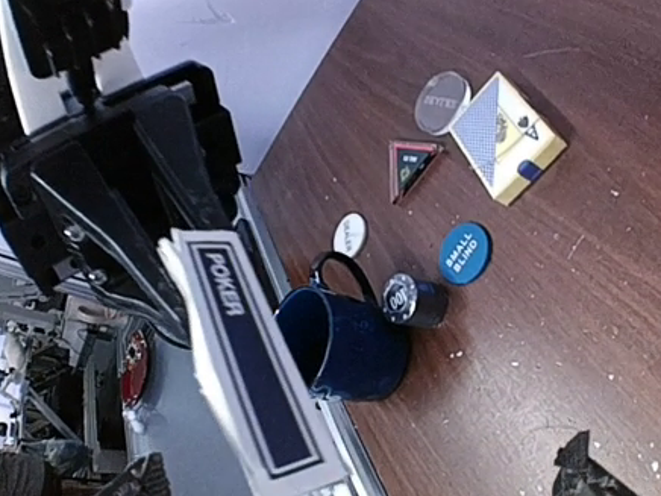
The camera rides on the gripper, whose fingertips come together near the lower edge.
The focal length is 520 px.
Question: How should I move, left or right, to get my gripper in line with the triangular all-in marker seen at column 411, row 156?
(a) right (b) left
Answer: (a)

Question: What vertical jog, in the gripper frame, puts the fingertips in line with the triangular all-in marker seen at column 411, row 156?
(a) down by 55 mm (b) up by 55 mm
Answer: (a)

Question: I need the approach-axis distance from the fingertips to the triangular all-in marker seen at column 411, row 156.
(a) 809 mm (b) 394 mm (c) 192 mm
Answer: (b)

